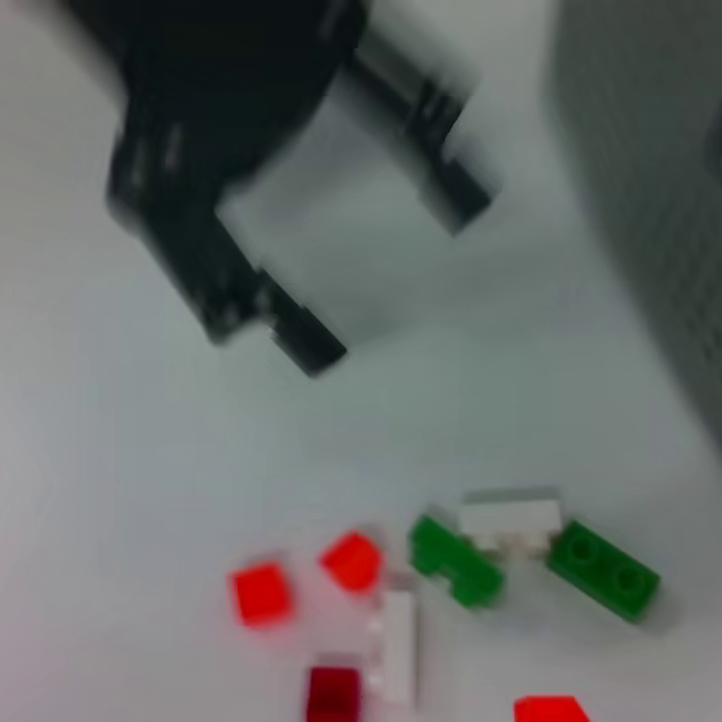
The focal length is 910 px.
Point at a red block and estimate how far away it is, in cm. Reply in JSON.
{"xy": [352, 563], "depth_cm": 29.4}
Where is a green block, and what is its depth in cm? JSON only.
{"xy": [623, 585], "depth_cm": 28.8}
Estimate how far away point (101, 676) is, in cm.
29.4
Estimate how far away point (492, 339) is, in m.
0.337
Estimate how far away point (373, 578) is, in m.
0.293
